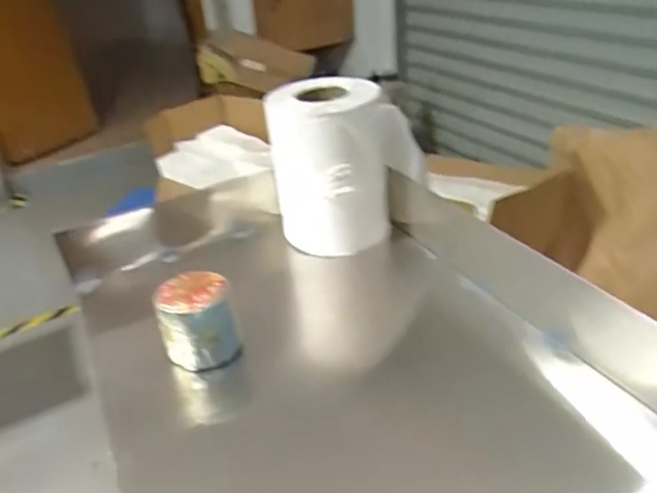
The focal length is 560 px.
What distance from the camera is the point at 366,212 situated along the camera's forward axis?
839mm

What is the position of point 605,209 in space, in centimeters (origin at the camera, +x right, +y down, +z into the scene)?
(85.3, -11.5, 171.6)

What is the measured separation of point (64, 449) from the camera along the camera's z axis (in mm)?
1715

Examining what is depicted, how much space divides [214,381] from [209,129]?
188.8 cm

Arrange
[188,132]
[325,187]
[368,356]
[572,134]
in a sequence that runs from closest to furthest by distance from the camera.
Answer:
[325,187] < [368,356] < [572,134] < [188,132]

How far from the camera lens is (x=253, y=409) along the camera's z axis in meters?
1.094

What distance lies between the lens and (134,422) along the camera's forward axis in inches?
40.34

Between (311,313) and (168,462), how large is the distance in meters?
0.428

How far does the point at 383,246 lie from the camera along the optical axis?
87.8 cm

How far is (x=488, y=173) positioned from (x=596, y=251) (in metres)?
0.547

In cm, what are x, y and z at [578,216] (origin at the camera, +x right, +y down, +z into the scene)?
(66.7, -7.9, 148.6)

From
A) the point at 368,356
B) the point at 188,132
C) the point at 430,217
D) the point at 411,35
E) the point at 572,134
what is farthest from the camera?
the point at 188,132

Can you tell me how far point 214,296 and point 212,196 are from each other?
395 mm

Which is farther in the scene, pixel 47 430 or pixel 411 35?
pixel 411 35

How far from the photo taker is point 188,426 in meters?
1.042

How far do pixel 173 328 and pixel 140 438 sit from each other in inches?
19.93

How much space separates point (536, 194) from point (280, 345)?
0.776 metres

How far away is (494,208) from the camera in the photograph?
1386mm

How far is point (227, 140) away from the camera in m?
2.291

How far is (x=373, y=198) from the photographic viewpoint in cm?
82.0

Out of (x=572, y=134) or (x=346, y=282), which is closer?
(x=346, y=282)

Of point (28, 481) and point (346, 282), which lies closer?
point (346, 282)

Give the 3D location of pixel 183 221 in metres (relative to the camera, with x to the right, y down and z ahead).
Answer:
(-0.281, -0.048, 1.076)
